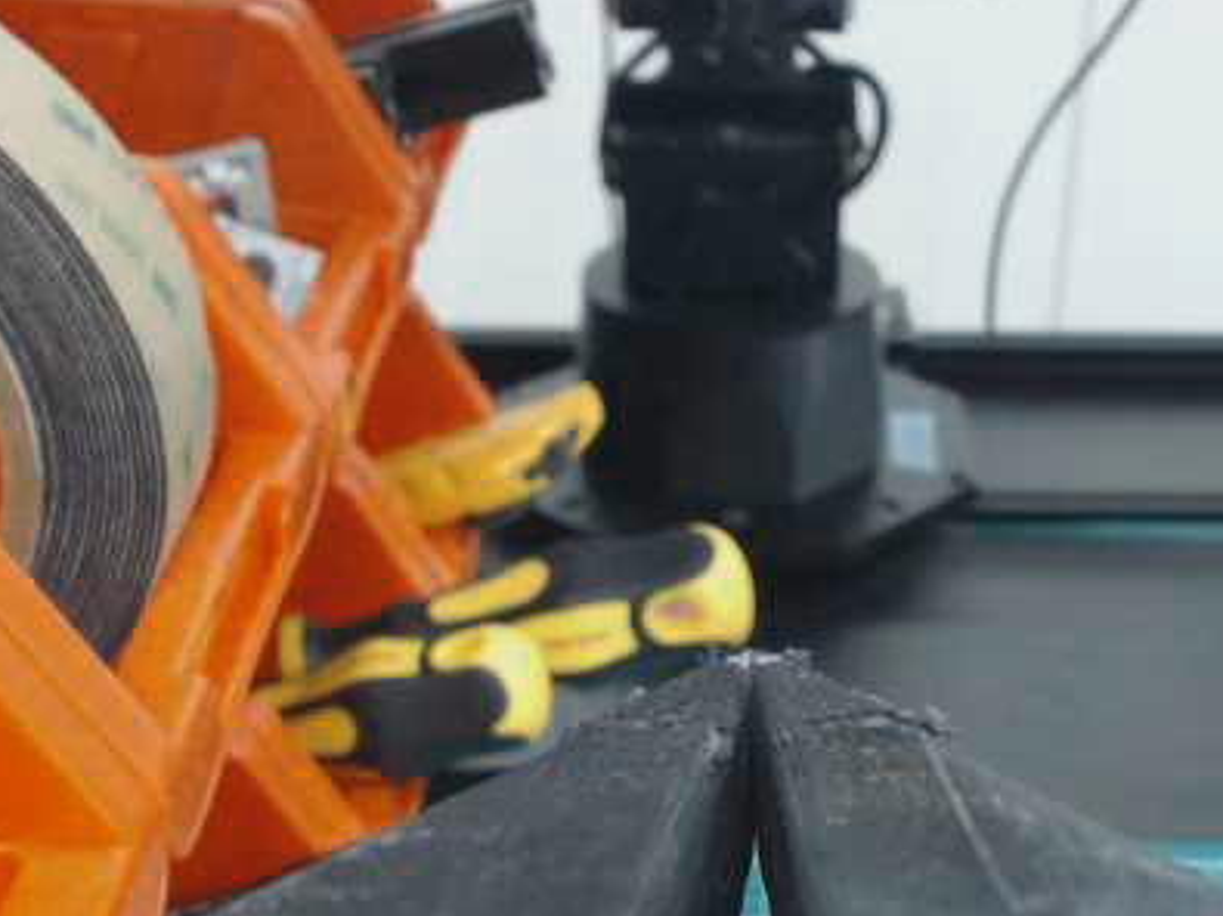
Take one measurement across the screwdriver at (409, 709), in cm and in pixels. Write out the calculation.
True size ~ 3.6 cm
Opposite edges: (401, 638), (417, 773)
Size in the image = sqrt((417 - 401)**2 + (773 - 638)**2) = 136 px
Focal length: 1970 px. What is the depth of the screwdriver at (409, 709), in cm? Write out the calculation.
Distance = focal length * true size / size in the image = 1970 * 3.6 / 136 = 52.1 cm
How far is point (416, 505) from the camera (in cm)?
59.6
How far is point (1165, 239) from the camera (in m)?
1.788
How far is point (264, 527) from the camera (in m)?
0.423
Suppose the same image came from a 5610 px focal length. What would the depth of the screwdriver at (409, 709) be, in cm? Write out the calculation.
Distance = focal length * true size / size in the image = 5610 * 3.6 / 136 = 148.5 cm
